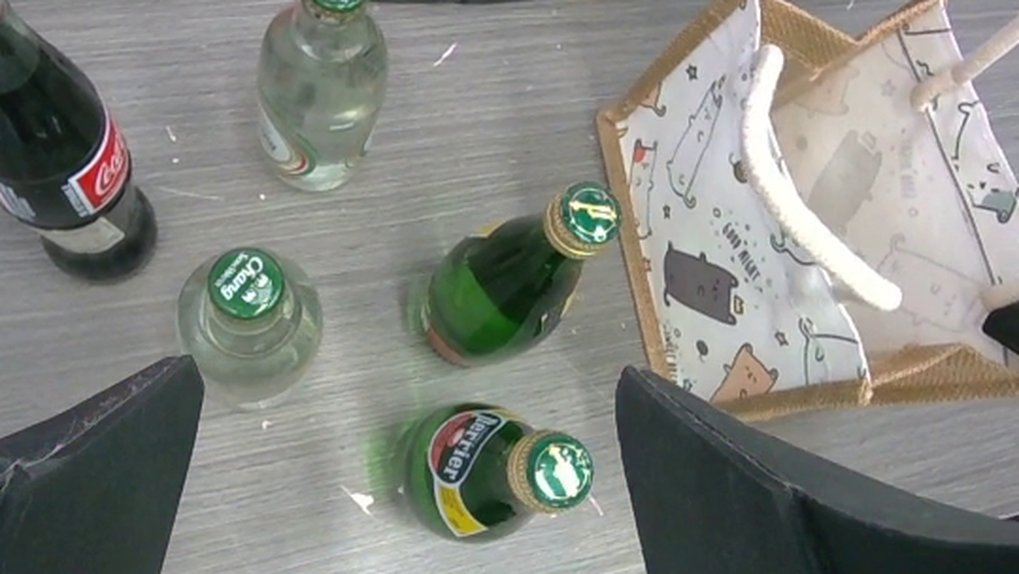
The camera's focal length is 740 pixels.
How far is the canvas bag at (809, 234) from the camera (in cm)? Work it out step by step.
Real size ≈ 19.9 cm
Edges: (809, 16), (809, 408)
Size in pixels = 408 − 16 = 392 px
Depth = focal length × real size ÷ size in pixels = 740 × 19.9 ÷ 392 = 37.6 cm
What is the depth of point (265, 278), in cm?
26.8
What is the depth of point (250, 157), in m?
0.456
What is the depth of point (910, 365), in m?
0.334
